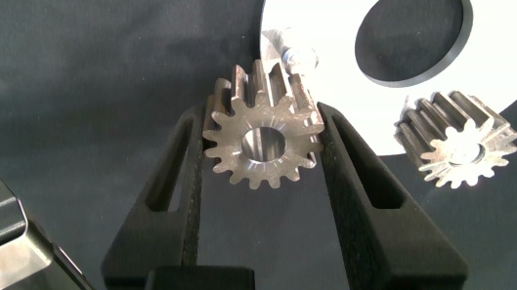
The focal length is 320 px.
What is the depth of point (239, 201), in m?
0.220
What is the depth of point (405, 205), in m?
0.076
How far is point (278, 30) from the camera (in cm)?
14.4
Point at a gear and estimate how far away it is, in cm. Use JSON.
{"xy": [266, 116], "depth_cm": 10.0}
